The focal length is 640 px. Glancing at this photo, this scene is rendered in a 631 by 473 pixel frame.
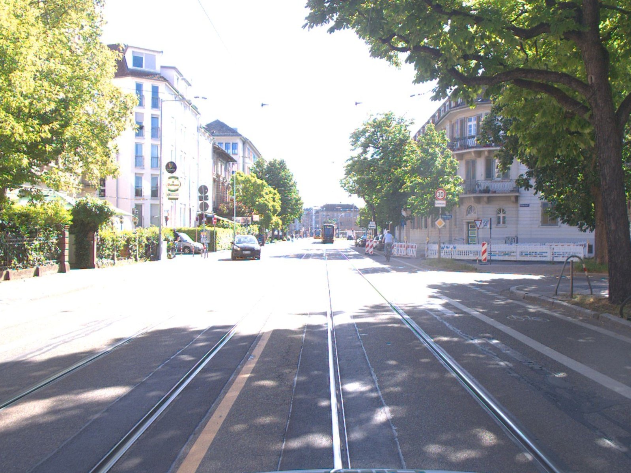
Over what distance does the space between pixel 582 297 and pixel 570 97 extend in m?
4.42

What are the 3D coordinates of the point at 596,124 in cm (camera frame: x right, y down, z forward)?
(605, -230, 1349)

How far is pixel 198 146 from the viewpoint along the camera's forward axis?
77.6 meters

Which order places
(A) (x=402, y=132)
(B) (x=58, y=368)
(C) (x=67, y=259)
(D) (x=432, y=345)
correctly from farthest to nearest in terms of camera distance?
(A) (x=402, y=132)
(C) (x=67, y=259)
(D) (x=432, y=345)
(B) (x=58, y=368)

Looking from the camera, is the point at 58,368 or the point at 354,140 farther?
the point at 354,140

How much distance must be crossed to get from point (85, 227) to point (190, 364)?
21076mm

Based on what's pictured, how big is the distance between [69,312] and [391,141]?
4279 centimetres

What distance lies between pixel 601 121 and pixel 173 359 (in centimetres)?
1015

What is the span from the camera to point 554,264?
114 ft

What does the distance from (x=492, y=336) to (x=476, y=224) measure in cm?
3687

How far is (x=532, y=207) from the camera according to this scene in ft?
152

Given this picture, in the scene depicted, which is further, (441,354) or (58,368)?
(441,354)

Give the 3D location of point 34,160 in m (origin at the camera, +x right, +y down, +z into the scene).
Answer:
(-8.50, -2.21, 19.64)

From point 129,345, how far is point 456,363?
14.7ft

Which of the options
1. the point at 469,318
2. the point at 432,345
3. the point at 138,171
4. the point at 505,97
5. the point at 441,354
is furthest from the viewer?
the point at 138,171

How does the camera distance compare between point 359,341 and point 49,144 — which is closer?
point 359,341

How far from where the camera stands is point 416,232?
7361 cm

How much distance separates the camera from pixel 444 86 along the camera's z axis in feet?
54.5

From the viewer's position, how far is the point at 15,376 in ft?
23.4

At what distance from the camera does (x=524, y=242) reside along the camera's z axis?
1834 inches

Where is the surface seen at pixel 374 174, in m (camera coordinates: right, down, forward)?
(4.98, -5.00, 53.57)

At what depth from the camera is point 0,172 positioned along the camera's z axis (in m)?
18.1

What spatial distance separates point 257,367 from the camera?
7511 millimetres
